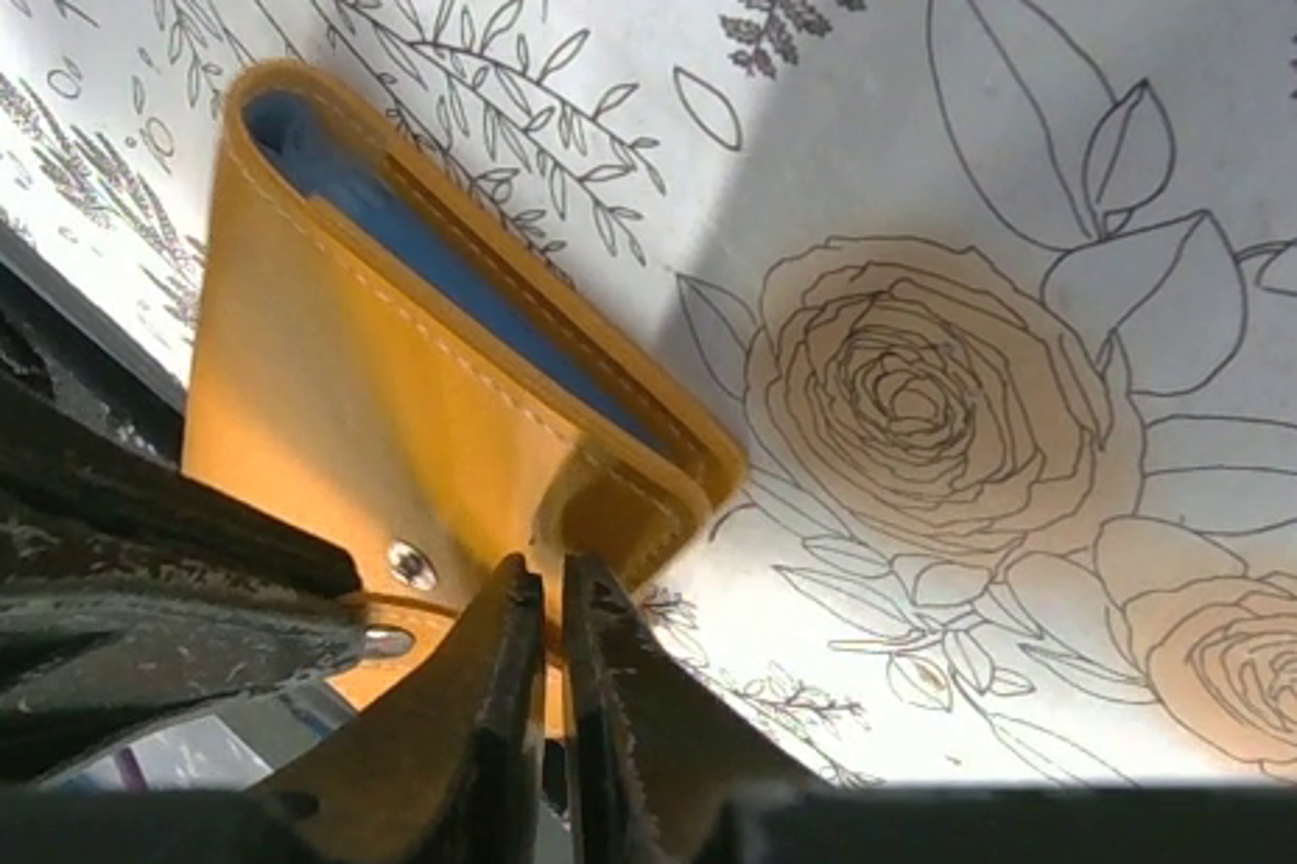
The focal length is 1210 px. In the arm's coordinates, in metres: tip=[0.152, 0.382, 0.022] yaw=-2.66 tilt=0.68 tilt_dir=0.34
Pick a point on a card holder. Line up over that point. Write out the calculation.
Card holder: at (429, 412)
Where the gripper would land: (634, 494)
Offset right in the image ~ -0.020 m
Offset up in the image ~ 0.015 m
Image right, in the arm's axes = (cos(yaw), sin(yaw)) = (cos(-2.66), sin(-2.66)) = (-0.886, -0.463)
Image up, in the arm's axes = (-sin(yaw), cos(yaw)) = (0.463, -0.886)
Move = offset right * image right + offset up * image up = -0.020 * (-0.886, -0.463) + 0.015 * (0.463, -0.886) = (0.025, -0.004) m
Goal = tip + move = (0.152, 0.382) + (0.025, -0.004) = (0.177, 0.378) m
Distance to move = sqrt(0.025**2 + (-0.004)**2) = 0.025 m
Lined up before moving (within 0.02 m)? 0.025 >= 0.02, so no
